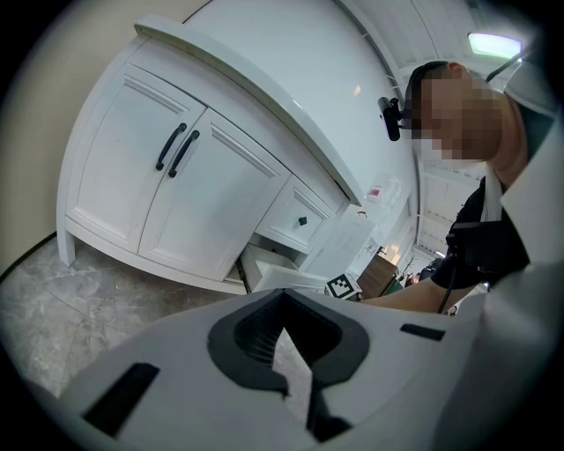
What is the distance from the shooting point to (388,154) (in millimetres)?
1351

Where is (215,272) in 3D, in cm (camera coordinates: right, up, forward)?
(-22.9, -16.6, 41.0)

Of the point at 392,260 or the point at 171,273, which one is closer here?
the point at 171,273

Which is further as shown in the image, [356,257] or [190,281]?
[356,257]

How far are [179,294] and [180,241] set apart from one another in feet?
1.096

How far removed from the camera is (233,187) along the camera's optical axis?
342 millimetres

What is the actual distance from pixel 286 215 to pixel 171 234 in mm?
361

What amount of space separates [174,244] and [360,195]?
721mm

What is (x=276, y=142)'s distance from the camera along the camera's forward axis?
34.5 cm

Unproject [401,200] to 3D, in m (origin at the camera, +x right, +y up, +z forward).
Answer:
(2.285, 0.457, 2.041)

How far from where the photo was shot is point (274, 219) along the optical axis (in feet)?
1.443

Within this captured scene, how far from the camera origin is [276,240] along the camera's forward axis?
47.3 centimetres

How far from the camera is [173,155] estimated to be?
24.3 cm

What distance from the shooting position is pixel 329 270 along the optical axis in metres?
1.027

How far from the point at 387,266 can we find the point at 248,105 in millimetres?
2031

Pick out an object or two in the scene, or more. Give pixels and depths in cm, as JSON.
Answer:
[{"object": "cabinet", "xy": [168, 186], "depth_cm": 26.4}]

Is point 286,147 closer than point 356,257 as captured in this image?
Yes

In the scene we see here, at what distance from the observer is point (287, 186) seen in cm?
41.6
